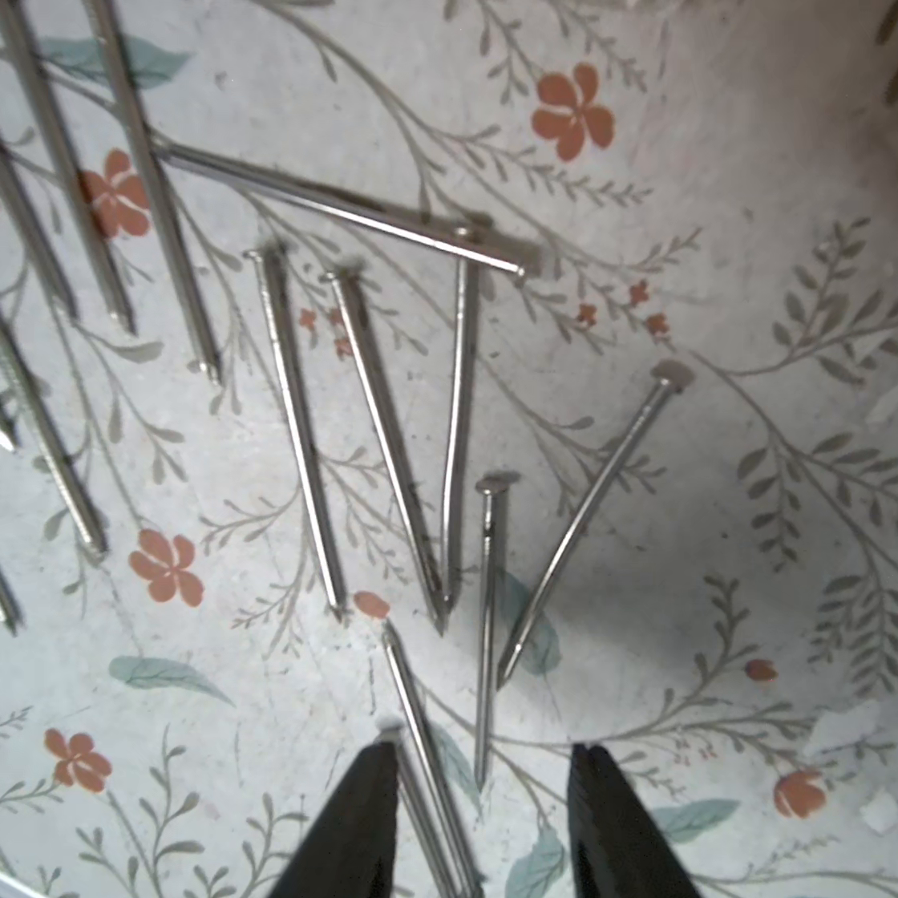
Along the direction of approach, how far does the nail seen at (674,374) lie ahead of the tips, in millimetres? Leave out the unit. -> 39
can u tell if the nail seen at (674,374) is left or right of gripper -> right
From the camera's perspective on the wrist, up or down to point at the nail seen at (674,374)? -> up
